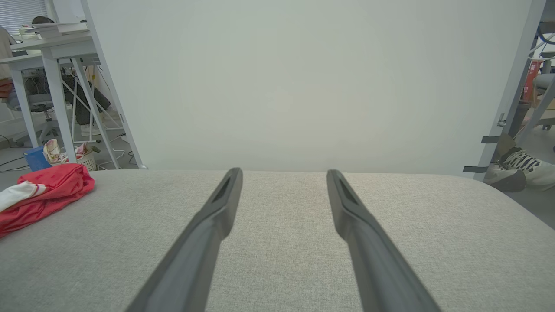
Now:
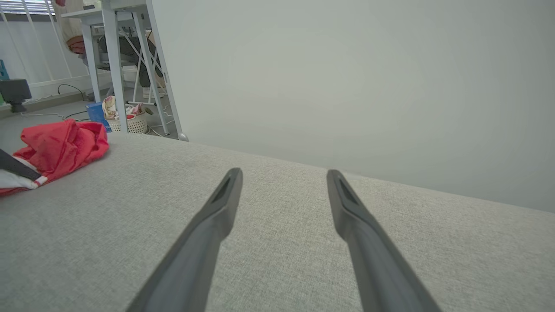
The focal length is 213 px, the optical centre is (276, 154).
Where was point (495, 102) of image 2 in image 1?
[363, 113]
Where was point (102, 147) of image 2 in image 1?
[90, 182]
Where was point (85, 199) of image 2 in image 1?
[97, 217]
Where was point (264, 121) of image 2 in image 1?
[217, 144]
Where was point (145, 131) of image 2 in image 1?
[95, 169]
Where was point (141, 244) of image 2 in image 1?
[154, 229]
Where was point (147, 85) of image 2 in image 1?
[86, 122]
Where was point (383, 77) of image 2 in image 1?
[295, 104]
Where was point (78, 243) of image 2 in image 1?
[110, 239]
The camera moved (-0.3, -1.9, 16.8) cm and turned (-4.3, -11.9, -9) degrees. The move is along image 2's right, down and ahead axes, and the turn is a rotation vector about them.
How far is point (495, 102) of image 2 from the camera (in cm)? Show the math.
In image 1: (363, 113)
Lens distortion: too large to triangulate
Depth ≈ 34.9 cm
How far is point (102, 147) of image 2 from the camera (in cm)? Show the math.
In image 1: (90, 182)
Lens distortion: small
Corrected for the turn = (90, 182) rotated by (4.3, 11.9, 9) degrees = (156, 141)
Disparity in x = 156 − 102 = 54 px
Pixels from centre = 156 − 276 = -120 px
Depth = (focal length × move right − pixels from centre × move ahead) / disparity = (213 × (-0.3) − (-120) × 16.8) / 54 = (-63.9 − (-2016)) / 54 = 1952.1 / 54 = 36.1 cm
